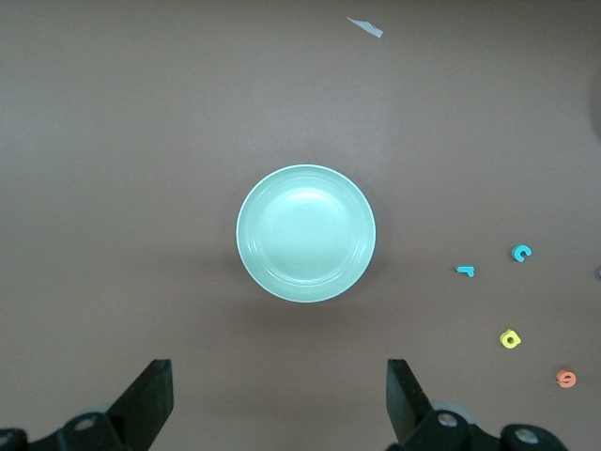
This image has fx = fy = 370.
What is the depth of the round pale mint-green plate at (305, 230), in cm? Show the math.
Physical span ≈ 19.7 cm
Edges: (306, 164), (306, 302)
Span in pixels = 302 - 164 = 138 px
Distance from the camera = focal length * physical span / span in pixels = 370 * 19.7 / 138 = 52.8 cm
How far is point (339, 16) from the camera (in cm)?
50.7
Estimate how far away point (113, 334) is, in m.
0.564
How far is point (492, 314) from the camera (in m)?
0.555
